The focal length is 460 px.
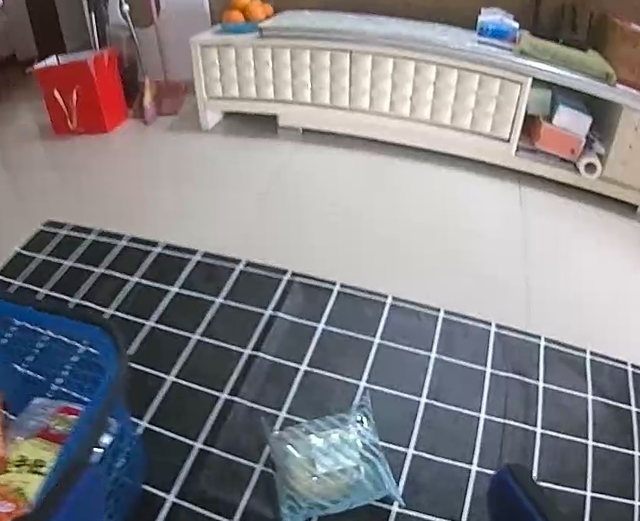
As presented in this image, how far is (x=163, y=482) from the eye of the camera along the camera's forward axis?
28.8 cm

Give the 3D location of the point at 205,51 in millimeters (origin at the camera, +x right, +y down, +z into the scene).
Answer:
(-395, -770, 1493)

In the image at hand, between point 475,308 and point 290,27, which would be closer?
point 475,308

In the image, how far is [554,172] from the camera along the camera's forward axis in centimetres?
139.3

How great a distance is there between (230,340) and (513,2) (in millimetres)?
1605

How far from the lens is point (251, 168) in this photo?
1468 millimetres

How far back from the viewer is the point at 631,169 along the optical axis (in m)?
1.277

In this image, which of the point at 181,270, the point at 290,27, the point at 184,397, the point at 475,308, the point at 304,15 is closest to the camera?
the point at 184,397

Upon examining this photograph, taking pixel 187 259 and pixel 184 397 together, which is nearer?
pixel 184 397

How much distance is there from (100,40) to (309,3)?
3.123 ft

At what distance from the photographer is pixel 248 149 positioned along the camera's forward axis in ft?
5.157

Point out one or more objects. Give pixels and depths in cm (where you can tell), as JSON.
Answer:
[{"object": "red bag", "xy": [80, 89], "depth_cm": 161.8}, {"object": "white low cabinet", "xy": [370, 82], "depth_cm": 141.6}, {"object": "clear teal packet", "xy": [333, 469]}, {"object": "basket", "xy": [10, 311], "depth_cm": 24.9}]

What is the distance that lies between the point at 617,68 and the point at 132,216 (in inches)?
62.97

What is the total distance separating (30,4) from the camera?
2607 millimetres

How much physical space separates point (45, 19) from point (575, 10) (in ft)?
11.276

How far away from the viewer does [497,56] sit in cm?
122.1

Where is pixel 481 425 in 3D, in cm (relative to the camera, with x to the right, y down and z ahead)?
(13.0, 12.6, 32.8)

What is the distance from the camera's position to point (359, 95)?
1460 mm
